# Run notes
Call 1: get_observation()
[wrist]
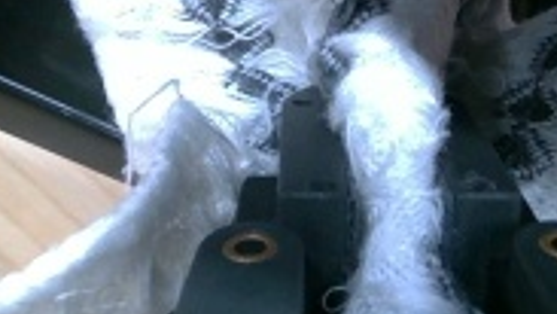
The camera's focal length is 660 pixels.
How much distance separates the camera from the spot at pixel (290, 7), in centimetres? approximately 9 centimetres
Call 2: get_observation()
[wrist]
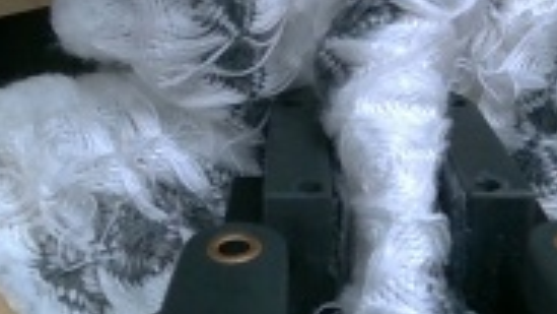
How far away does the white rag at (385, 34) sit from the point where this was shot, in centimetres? approximately 8 centimetres
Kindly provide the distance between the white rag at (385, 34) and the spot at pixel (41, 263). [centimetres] approximately 5 centimetres
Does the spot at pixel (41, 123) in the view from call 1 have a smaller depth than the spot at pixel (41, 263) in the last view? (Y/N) N
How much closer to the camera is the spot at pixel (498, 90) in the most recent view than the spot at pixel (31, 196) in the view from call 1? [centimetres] 2 centimetres
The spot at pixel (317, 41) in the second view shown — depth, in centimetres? approximately 8 centimetres
